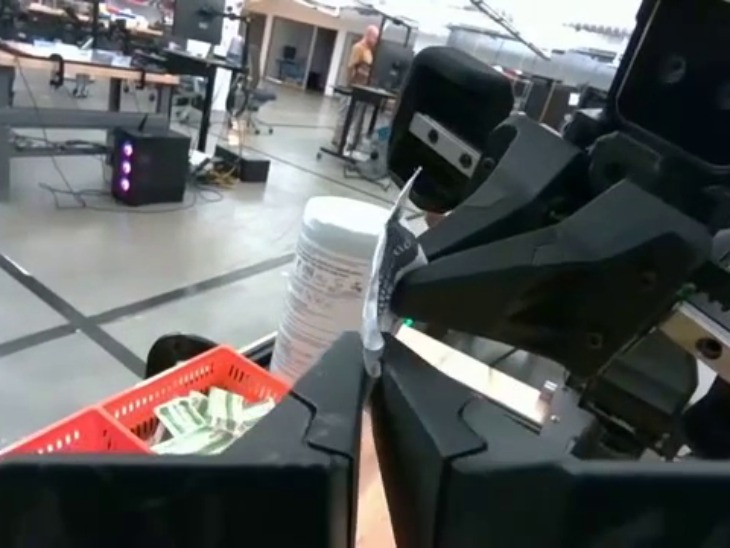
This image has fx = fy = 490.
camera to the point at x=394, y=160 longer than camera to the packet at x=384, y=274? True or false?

true

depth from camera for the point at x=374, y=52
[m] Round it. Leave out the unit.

4.7

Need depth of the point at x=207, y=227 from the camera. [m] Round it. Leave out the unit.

3.2

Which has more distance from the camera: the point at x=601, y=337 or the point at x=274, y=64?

point at x=274, y=64

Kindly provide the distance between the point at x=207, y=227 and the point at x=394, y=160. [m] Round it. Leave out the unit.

3.2

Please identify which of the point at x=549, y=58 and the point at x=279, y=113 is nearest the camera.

point at x=549, y=58

